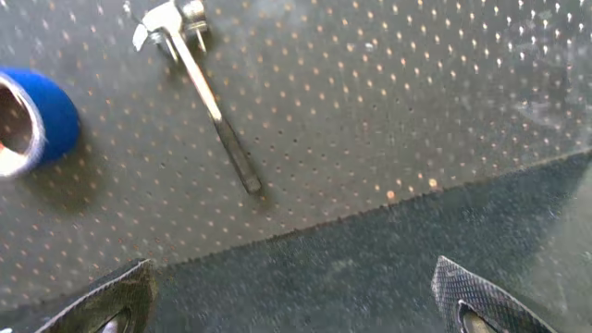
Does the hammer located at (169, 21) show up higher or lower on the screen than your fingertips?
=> higher
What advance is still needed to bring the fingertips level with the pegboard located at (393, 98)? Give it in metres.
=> 0.241
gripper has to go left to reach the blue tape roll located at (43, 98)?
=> yep
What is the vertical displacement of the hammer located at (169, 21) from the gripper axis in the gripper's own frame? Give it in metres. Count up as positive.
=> +0.063
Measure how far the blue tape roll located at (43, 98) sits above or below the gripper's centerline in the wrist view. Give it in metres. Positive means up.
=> +0.006
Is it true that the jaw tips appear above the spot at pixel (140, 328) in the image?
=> yep
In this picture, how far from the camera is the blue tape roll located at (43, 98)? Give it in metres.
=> 0.255
